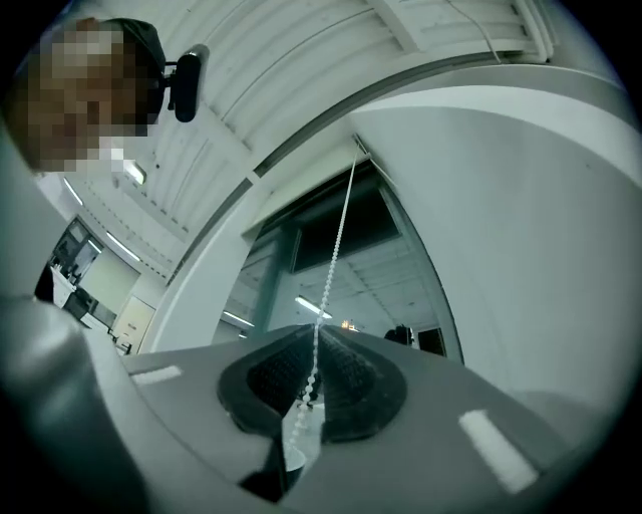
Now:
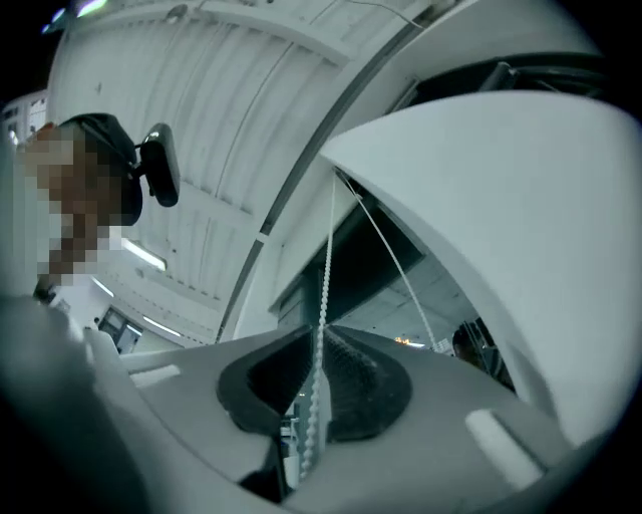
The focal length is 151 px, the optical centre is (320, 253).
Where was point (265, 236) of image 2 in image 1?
[257, 177]
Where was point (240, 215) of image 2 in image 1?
[239, 147]
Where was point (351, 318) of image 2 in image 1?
[312, 288]
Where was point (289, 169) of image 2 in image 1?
[309, 118]
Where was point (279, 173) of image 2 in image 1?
[297, 118]
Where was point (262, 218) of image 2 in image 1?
[260, 158]
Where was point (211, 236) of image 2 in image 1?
[200, 160]
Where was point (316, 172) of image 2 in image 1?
[335, 132]
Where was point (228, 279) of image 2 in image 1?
[203, 212]
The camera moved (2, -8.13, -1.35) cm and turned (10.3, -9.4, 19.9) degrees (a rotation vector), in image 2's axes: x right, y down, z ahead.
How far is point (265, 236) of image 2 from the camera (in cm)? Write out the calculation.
Same point in image 1: (257, 177)
Lens distortion: too large to triangulate
Estimated depth: about 132.8 cm
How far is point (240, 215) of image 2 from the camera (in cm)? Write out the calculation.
Same point in image 1: (239, 147)
Lens distortion: too large to triangulate
Estimated depth: about 130.1 cm
